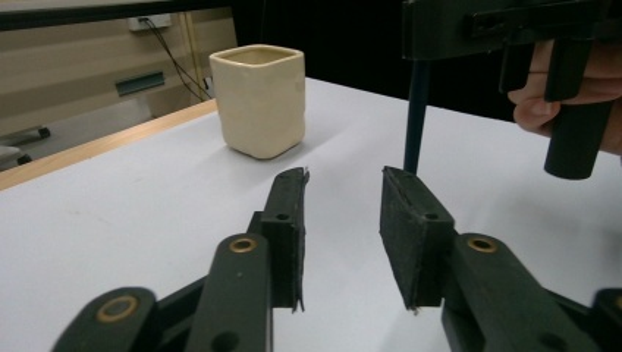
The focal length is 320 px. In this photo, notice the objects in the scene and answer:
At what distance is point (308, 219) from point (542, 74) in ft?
0.633

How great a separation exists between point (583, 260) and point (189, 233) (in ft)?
1.007

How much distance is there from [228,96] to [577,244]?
13.27 inches

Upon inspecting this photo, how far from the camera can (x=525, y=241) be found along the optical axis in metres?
0.255

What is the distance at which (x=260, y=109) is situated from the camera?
1.052 ft

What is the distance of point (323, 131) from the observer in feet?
1.408

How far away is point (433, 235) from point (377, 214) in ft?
0.729

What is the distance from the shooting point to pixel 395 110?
0.486m

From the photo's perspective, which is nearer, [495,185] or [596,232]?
[596,232]

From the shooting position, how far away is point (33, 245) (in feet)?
0.837

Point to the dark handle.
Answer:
[417,116]

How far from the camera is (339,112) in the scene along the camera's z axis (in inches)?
19.06

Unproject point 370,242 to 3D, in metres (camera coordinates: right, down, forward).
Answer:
(0.047, 0.053, 0.256)

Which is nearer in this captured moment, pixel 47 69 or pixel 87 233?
pixel 87 233

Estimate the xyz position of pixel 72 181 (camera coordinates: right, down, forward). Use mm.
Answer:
(-251, 5, 332)

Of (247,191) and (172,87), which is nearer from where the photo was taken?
(247,191)

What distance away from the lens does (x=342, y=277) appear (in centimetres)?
22.7

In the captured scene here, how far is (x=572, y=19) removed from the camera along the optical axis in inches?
4.68
